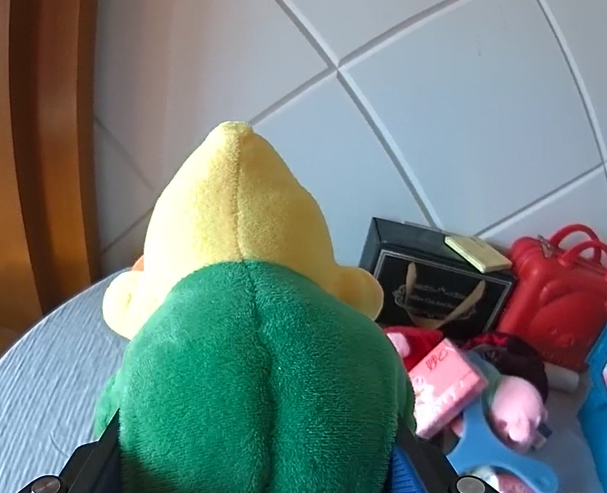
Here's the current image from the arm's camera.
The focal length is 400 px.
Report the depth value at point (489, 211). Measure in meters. ~0.761 meters.
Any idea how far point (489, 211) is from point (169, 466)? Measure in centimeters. ~80.5 centimeters.
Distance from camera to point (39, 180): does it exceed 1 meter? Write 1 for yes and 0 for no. 0
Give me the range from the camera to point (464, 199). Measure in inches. ~29.7 inches.
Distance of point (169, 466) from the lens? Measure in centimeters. ~8.1 centimeters.
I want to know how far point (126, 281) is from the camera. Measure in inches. ~5.8 inches.
